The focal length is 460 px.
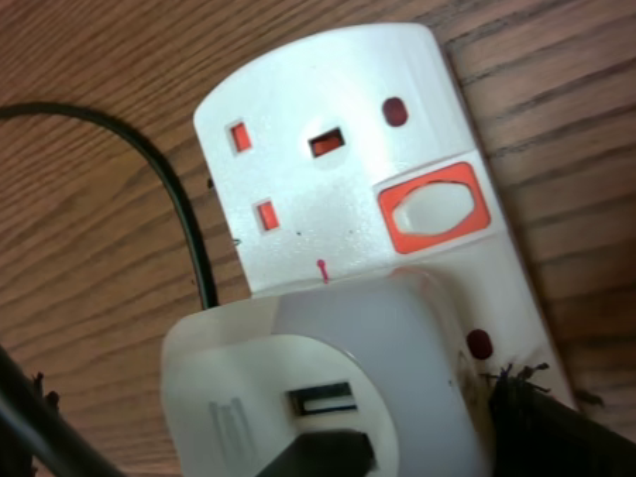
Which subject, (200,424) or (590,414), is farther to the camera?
(590,414)

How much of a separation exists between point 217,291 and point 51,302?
0.095 meters

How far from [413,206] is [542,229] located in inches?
1.46

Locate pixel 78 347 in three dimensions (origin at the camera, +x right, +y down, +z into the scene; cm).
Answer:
(-10.8, 4.9, 19.5)

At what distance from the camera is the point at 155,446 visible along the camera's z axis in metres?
0.185

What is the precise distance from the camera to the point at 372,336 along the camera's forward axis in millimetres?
80

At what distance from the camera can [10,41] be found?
0.187 meters

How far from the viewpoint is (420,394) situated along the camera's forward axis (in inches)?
3.04

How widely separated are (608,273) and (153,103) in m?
0.148

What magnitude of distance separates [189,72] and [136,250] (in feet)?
0.233

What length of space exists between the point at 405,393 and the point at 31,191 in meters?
0.192

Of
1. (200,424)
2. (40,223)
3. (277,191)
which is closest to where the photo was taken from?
(200,424)

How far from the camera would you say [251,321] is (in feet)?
0.298

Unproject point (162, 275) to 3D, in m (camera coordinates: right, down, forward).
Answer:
(-0.060, 0.014, 0.171)

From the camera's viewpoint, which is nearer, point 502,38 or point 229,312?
point 229,312

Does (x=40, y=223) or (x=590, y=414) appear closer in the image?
(x=590, y=414)

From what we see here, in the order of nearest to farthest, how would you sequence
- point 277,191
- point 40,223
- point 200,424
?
point 200,424
point 277,191
point 40,223

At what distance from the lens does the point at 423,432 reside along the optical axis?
77mm

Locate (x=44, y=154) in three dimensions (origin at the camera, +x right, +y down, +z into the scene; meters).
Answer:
(-0.120, -0.037, 0.188)

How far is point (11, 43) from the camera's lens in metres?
0.187

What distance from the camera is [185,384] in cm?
9.5

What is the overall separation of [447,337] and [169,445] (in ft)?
0.475

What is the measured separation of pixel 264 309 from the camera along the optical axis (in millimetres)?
91
